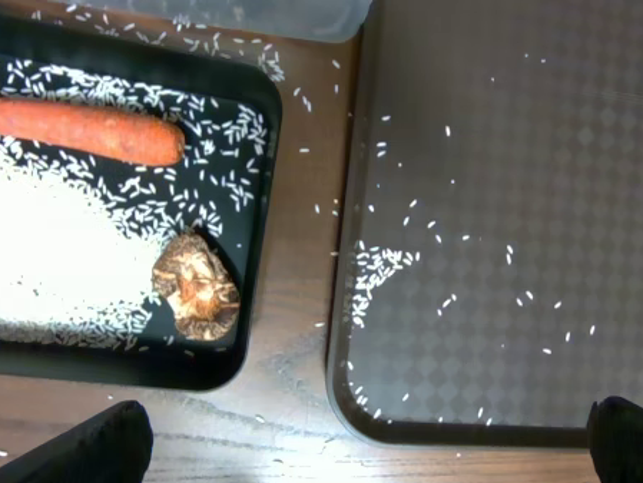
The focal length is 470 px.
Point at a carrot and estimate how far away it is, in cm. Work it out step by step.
Position in the image: (133, 138)
Opposite edges: (54, 143), (61, 104)
Size in pixels = sqrt((61 - 54)^2 + (143 - 104)^2) = 40 px
True size: about 2.3 cm
Distance = focal length * true size / size in pixels = 470 * 2.3 / 40 = 27.0 cm
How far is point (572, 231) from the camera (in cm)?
34.3
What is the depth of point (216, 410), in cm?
29.7
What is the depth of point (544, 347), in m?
0.338
